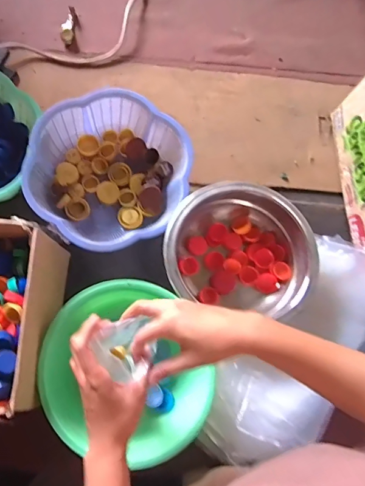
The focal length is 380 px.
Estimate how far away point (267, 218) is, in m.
0.564
